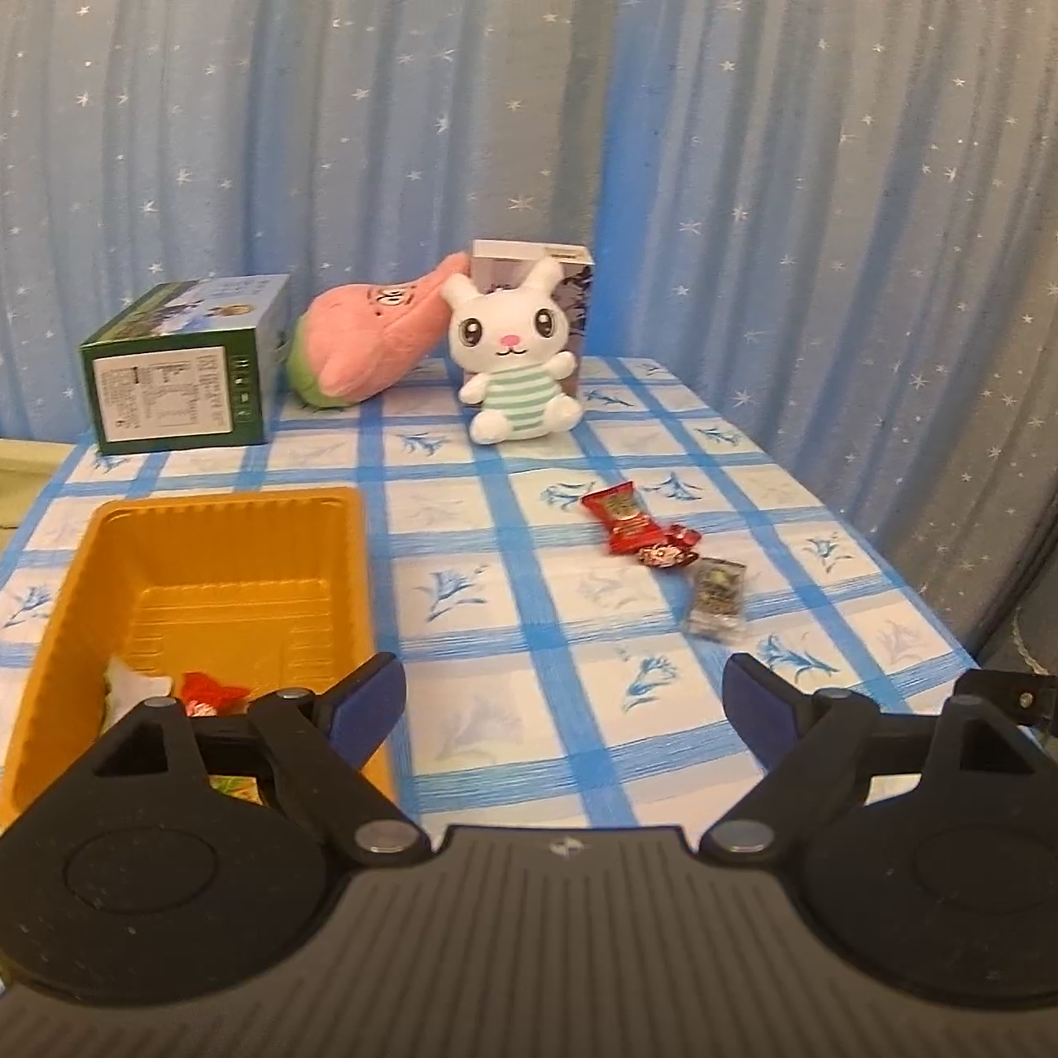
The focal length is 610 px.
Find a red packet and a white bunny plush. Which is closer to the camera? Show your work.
Red packet: at (628, 523), depth ≈ 51.1 cm
White bunny plush: at (506, 336), depth ≈ 59.1 cm
Depths: 51.1 < 59.1
Closer to the camera: red packet
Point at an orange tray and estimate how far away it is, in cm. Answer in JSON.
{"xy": [248, 589], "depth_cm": 41.4}
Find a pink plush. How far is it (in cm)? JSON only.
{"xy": [361, 336], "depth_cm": 61.7}
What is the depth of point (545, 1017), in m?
0.037
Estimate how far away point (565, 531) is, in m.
0.531
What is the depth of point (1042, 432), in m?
0.983
